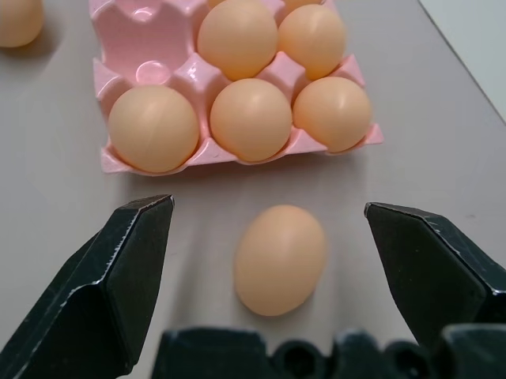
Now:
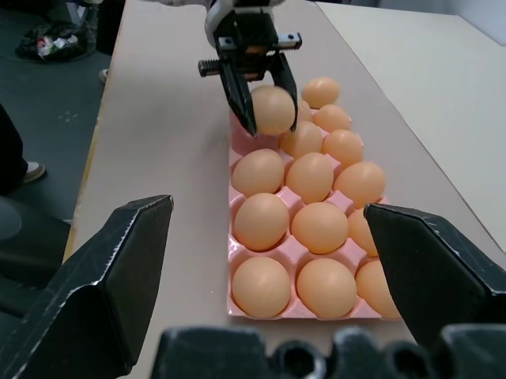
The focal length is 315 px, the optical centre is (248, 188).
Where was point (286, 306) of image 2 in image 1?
[194, 151]
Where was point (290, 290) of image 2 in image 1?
[199, 129]
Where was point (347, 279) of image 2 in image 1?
[280, 105]
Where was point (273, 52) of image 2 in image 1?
out of view
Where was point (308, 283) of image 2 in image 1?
[225, 117]
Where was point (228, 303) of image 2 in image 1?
[105, 156]
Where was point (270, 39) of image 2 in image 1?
out of view
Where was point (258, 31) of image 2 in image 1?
out of view
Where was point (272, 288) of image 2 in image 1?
[166, 125]
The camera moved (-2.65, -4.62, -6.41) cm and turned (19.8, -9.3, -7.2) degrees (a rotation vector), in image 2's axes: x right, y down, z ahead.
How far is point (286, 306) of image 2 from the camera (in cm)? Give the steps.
Same point in image 1: (194, 151)
Lens distortion: small
With the camera's turn undone = (194, 151) rotated by (-19.8, 9.3, 7.2) degrees = (244, 258)
Shift in y = 258 - 306 = -48 px
Pixels from centre = 258 - 188 = 70 px
Depth = (focal length * move down - pixels from centre * move ahead) / shift = (315 * (-4.62) - 70 * (-6.41)) / (-48) = (-1455.3 - (-448.7)) / (-48) = -1006.6 / (-48) = 21.0 cm
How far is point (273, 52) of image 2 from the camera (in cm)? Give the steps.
Same point in image 1: out of view, so can't triangulate
Depth ~ 29.2 cm
